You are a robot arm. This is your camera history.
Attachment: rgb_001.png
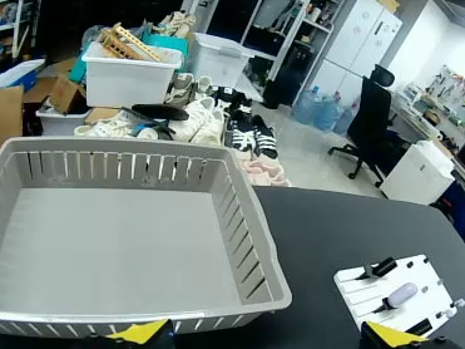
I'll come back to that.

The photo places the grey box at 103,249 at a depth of 0.28 m.
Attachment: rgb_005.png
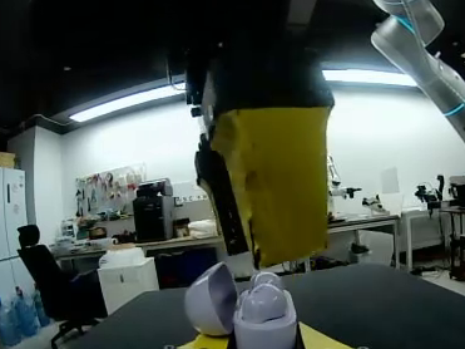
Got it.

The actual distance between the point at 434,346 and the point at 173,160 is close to 3.26 m.
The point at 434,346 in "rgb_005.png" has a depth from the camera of 0.19 m.
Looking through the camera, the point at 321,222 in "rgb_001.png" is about 0.44 m away.
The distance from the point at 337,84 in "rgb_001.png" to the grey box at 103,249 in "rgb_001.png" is 3.53 m.
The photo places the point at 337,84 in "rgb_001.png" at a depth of 3.20 m.
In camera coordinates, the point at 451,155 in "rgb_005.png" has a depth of 2.87 m.
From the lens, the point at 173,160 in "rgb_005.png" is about 3.28 m away.
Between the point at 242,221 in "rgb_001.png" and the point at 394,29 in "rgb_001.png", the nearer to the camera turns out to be the point at 242,221 in "rgb_001.png".
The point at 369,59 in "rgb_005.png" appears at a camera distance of 2.85 m.
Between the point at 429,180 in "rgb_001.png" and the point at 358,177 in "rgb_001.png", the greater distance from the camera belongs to the point at 358,177 in "rgb_001.png".
